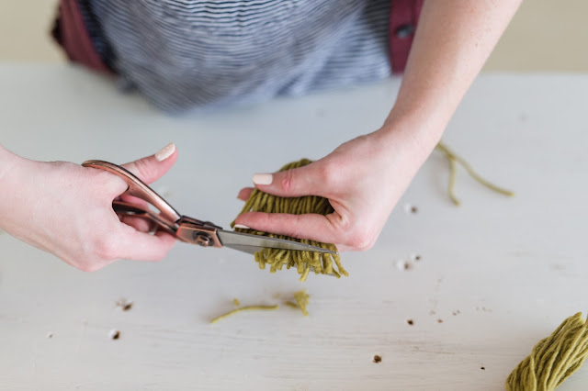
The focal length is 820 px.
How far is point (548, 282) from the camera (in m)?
0.65
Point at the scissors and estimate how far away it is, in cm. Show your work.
Position in the image: (186, 222)
Endpoints: (84, 165), (333, 253)
Size in the image = √((333 − 84)² + (253 − 165)²) = 264 px
Physical size ≈ 20.3 cm
Depth = focal length × physical size ÷ size in the image = 820 × 20.3 ÷ 264 = 63.1 cm
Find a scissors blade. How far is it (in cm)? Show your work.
Position in the image: (263, 242)
Endpoints: (219, 238), (335, 252)
Size in the image = √((335 − 219)² + (252 − 238)²) = 117 px
Physical size ≈ 8.9 cm
Depth = focal length × physical size ÷ size in the image = 820 × 8.9 ÷ 117 = 62.4 cm
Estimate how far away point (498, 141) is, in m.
0.74
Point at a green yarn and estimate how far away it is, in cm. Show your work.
Position in the image: (288, 254)
Endpoints: (258, 189), (317, 273)
Size in the image = √((317 − 258)² + (273 − 189)²) = 103 px
Physical size ≈ 7.7 cm
Depth = focal length × physical size ÷ size in the image = 820 × 7.7 ÷ 103 = 61.3 cm
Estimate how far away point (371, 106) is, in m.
0.77
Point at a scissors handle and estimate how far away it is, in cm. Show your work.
Position in the image: (138, 189)
Endpoints: (86, 161), (179, 218)
Size in the image = √((179 − 86)² + (218 − 161)²) = 109 px
Physical size ≈ 8.2 cm
Depth = focal length × physical size ÷ size in the image = 820 × 8.2 ÷ 109 = 61.7 cm
